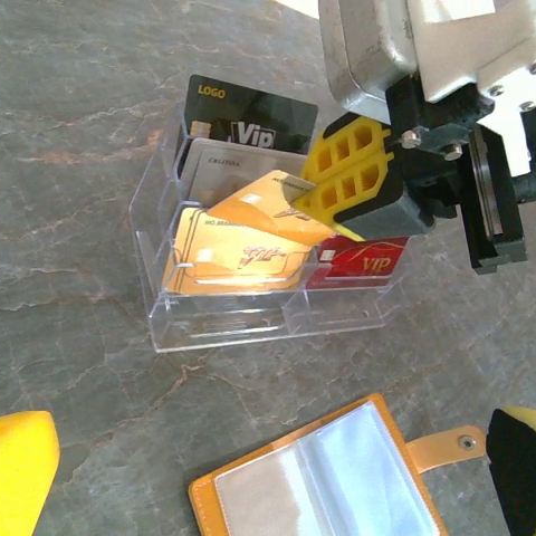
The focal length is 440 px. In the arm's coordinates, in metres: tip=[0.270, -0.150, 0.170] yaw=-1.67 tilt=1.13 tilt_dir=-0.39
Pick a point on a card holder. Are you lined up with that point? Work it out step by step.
Card holder: at (325, 485)
Going straight down, the gripper lands at: (99, 504)
Offset right in the image: about 0.129 m
Offset up in the image: about 0.016 m
Image right, in the arm's axes = (cos(yaw), sin(yaw)) = (cos(-1.67), sin(-1.67)) = (-0.099, -0.995)
Image up, in the arm's axes = (-sin(yaw), cos(yaw)) = (0.995, -0.099)
Move = offset right * image right + offset up * image up = 0.129 * (-0.099, -0.995) + 0.016 * (0.995, -0.099) = (0.003, -0.130) m
New position = tip + move = (0.270, -0.150) + (0.003, -0.130) = (0.273, -0.280) m
Distance to move = sqrt(0.003^2 + (-0.130)^2) = 0.130 m
Lined up (within 0.02 m)? 0.130 >= 0.02, so no
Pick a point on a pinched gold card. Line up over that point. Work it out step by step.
Pinched gold card: at (252, 206)
Going straight down, the gripper lands at: (99, 504)
Offset right in the image: about 0.030 m
Offset up in the image: about 0.130 m
Image right, in the arm's axes = (cos(yaw), sin(yaw)) = (cos(-1.67), sin(-1.67)) = (-0.099, -0.995)
Image up, in the arm's axes = (-sin(yaw), cos(yaw)) = (0.995, -0.099)
Move = offset right * image right + offset up * image up = 0.030 * (-0.099, -0.995) + 0.130 * (0.995, -0.099) = (0.126, -0.043) m
New position = tip + move = (0.270, -0.150) + (0.126, -0.043) = (0.396, -0.193) m
Distance to move = sqrt(0.126^2 + (-0.043)^2) = 0.133 m
Lined up before moving (within 0.02 m)? 0.133 >= 0.02, so no
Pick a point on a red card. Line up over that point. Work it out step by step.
Red card: at (364, 259)
Going straight down, the gripper lands at: (99, 504)
Offset right in the image: about 0.146 m
Offset up in the image: about 0.162 m
Image right, in the arm's axes = (cos(yaw), sin(yaw)) = (cos(-1.67), sin(-1.67)) = (-0.099, -0.995)
Image up, in the arm's axes = (-sin(yaw), cos(yaw)) = (0.995, -0.099)
Move = offset right * image right + offset up * image up = 0.146 * (-0.099, -0.995) + 0.162 * (0.995, -0.099) = (0.147, -0.161) m
New position = tip + move = (0.270, -0.150) + (0.147, -0.161) = (0.417, -0.311) m
Distance to move = sqrt(0.147^2 + (-0.161)^2) = 0.218 m
Lined up before moving (within 0.02 m)? 0.218 >= 0.02, so no
